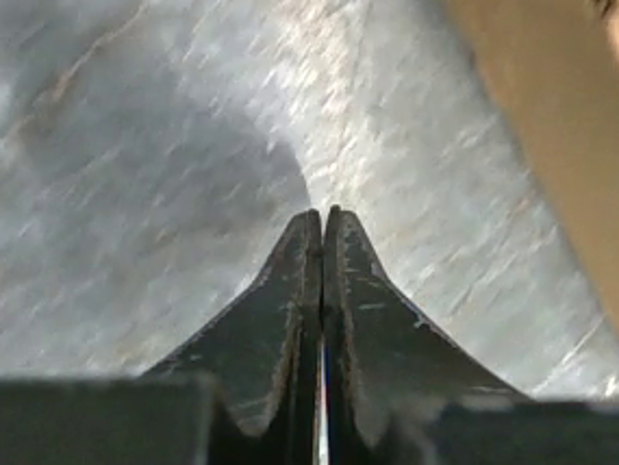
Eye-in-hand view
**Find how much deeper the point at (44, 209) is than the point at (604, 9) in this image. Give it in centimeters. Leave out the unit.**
4.1

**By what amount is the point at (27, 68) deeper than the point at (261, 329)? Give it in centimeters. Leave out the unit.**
4.2

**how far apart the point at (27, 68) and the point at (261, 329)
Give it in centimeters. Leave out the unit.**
6.9

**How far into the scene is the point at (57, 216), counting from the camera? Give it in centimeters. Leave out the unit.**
14.9

